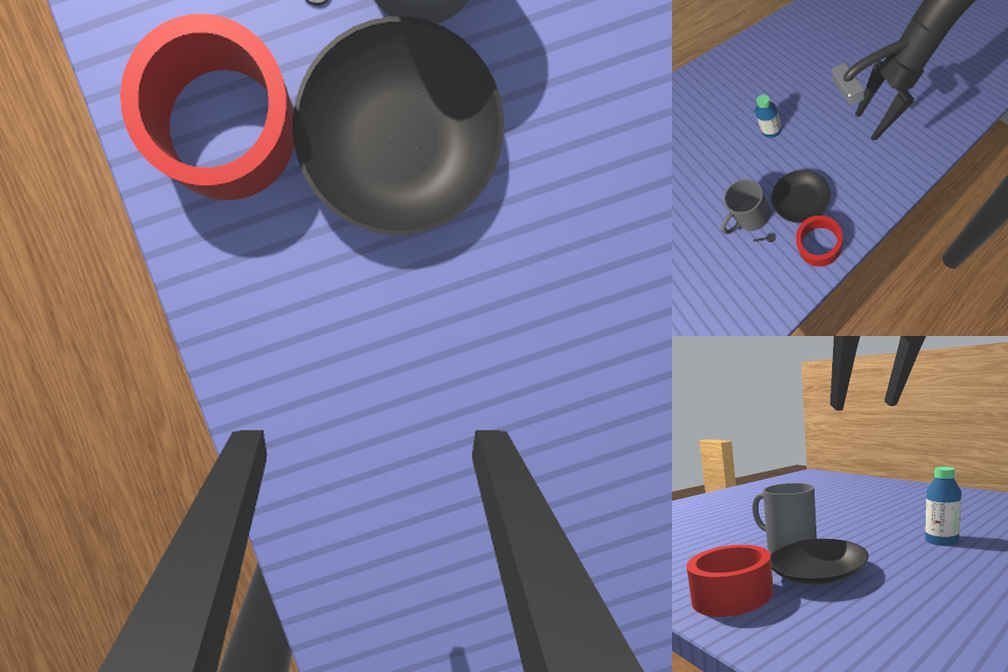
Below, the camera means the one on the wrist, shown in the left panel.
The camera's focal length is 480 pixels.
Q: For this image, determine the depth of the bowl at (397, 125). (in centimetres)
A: About 32.3 cm from the camera.
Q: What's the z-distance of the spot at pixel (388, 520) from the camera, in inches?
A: Somewhere near 13.9 in.
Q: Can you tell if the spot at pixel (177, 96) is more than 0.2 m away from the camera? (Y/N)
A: Y
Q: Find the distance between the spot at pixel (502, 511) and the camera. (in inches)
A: 3.7 in.
